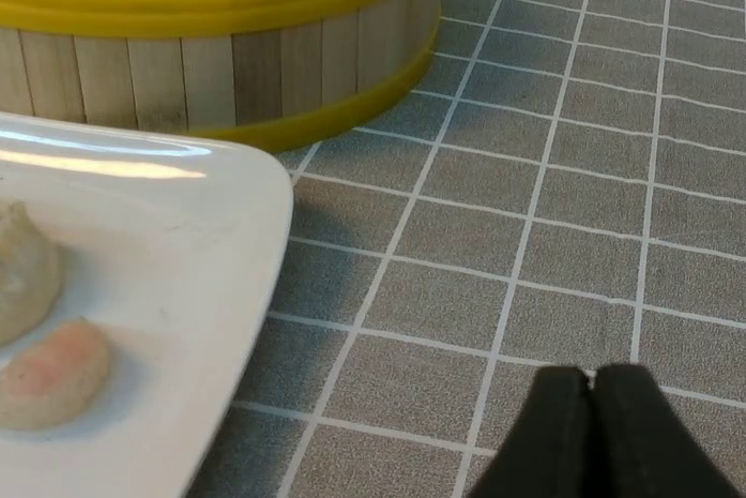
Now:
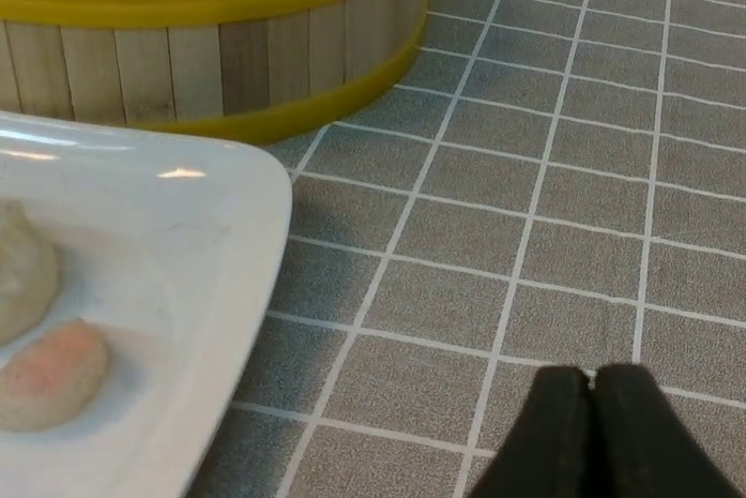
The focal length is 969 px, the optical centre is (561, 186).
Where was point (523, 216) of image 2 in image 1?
[523, 218]
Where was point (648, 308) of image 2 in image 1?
[646, 309]
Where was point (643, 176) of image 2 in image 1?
[642, 178]
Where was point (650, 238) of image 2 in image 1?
[648, 239]
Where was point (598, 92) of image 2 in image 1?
[598, 95]
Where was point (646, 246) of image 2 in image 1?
[645, 248]
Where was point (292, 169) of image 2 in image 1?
[293, 171]
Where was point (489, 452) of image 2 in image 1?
[489, 451]
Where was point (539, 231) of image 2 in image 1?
[538, 233]
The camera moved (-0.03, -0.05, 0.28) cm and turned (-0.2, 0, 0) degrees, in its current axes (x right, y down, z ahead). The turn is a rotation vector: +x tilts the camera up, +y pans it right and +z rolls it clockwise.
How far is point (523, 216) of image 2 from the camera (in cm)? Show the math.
Same point in image 1: (523, 218)
Lens distortion: small
Without the rotation = (523, 218) rotated by (0.2, 0, 0) degrees = (523, 215)
Disparity in y = 215 − 216 = -1 px, too small to triangulate
Depth by eye ≈ 37.6 cm
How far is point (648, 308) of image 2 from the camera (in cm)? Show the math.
Same point in image 1: (646, 309)
Lens distortion: small
Without the rotation = (646, 309) rotated by (0.2, 0, 0) degrees = (646, 306)
Disparity in x = 646 − 648 = -2 px, too small to triangulate
Depth by eye ≈ 33.8 cm
